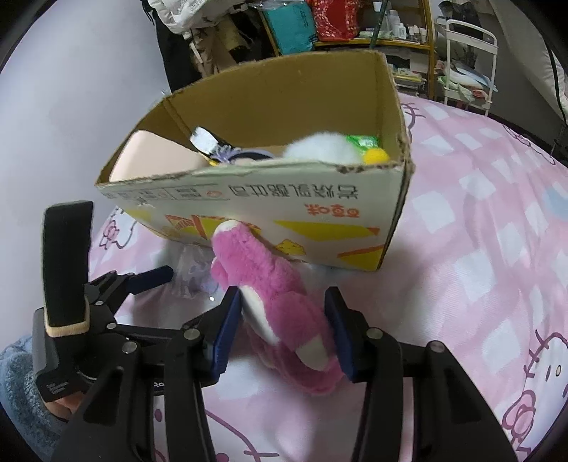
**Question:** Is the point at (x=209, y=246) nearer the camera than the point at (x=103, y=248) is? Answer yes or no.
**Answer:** yes

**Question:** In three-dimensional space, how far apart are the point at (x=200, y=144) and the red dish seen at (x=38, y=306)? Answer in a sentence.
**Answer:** I'd need a view that shows the red dish, and this one doesn't.

